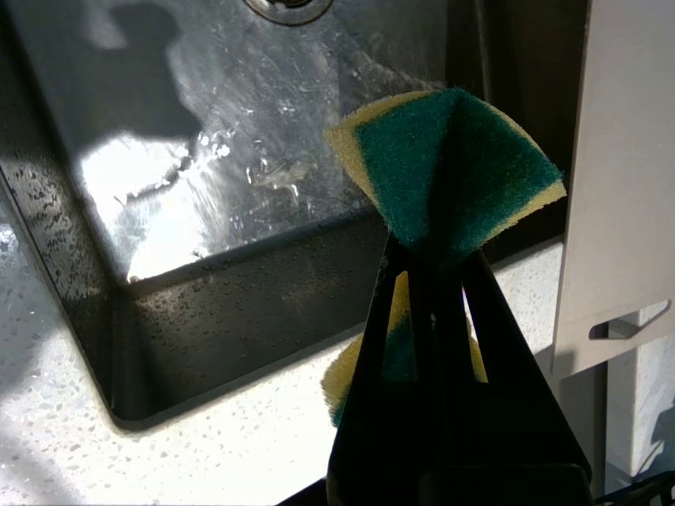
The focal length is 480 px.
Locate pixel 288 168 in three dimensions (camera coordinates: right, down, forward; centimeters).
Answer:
(-4.9, -9.0, 51.3)

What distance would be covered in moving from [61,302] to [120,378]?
0.292 ft

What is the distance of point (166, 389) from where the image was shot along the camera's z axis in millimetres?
318

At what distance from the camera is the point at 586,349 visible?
0.456 metres

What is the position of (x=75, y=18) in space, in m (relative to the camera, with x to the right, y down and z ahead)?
(-0.218, -0.197, 0.426)

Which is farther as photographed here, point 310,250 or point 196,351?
point 310,250

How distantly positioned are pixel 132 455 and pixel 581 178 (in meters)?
0.385

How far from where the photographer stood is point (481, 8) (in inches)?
22.05

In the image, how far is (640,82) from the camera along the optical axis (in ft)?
1.280

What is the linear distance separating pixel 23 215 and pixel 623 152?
0.443m

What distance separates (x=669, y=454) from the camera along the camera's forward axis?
60.9 centimetres

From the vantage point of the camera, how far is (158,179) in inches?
18.03

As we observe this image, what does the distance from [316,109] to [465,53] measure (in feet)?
0.683

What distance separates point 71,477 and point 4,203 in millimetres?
149

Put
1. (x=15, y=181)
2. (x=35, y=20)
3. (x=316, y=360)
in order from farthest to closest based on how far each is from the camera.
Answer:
(x=35, y=20) → (x=316, y=360) → (x=15, y=181)

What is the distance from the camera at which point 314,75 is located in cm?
51.3

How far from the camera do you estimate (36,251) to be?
0.241 meters

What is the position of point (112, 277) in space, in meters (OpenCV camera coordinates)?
(-0.192, 0.021, 0.434)

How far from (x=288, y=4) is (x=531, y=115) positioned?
11.56 inches

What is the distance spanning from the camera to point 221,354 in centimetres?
34.5

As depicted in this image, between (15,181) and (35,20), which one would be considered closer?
(15,181)

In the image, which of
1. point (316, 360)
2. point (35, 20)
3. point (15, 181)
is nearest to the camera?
point (15, 181)

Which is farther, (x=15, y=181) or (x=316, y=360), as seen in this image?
(x=316, y=360)
